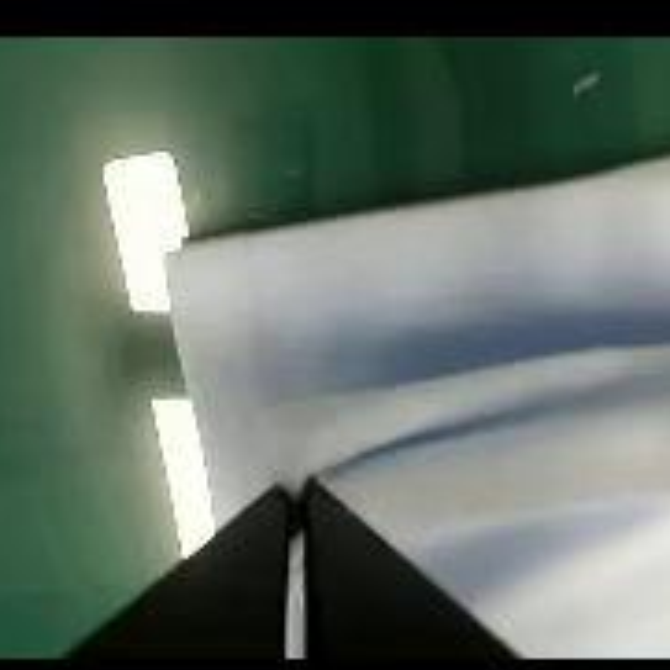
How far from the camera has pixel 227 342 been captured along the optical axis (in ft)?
0.754

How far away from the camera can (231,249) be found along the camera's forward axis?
8.91 inches

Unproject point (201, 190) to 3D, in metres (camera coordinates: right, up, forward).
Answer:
(-0.033, 0.036, 0.223)

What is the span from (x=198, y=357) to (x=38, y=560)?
7.2 centimetres

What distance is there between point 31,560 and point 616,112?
193 millimetres

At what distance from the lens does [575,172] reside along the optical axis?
228 millimetres

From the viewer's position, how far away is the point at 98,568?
23.9 cm

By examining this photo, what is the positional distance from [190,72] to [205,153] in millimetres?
20

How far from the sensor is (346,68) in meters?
0.221

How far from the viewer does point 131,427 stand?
23.3 cm

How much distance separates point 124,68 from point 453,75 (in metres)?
0.081

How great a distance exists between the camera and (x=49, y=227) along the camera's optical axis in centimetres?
22.4

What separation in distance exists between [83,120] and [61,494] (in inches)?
3.85

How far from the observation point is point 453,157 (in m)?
0.226

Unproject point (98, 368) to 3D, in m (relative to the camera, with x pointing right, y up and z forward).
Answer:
(-0.062, -0.009, 0.230)

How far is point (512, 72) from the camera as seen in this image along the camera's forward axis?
224mm

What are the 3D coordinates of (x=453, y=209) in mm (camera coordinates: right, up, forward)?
(30, 32, 227)

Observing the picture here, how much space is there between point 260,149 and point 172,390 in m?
0.066
